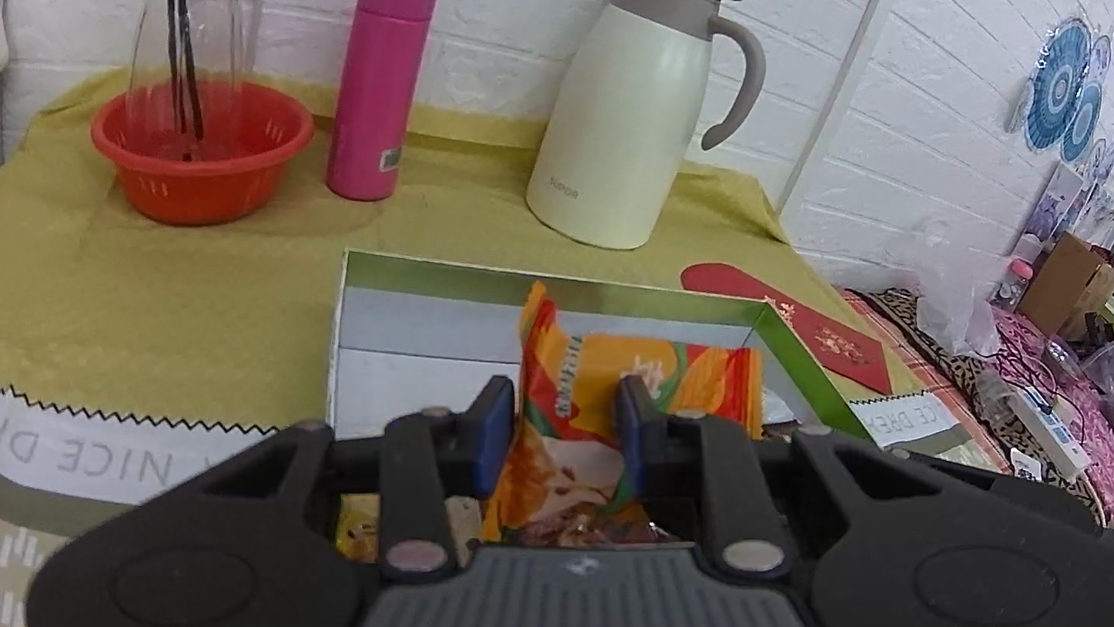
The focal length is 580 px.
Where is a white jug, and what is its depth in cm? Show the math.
Position in the image: (618, 135)
Edge pixels: (566, 72), (717, 145)
Size in the image = sqrt((717 - 566)**2 + (145 - 72)**2) = 168 px
True size ~ 14.7 cm
Distance = focal length * true size / size in the image = 580 * 14.7 / 168 = 50.8 cm
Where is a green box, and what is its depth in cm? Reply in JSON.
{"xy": [422, 330], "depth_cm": 30.9}
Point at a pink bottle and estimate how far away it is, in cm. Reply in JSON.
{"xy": [396, 3], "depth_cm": 38.1}
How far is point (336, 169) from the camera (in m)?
0.437
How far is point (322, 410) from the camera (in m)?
0.261
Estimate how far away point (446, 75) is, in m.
0.513
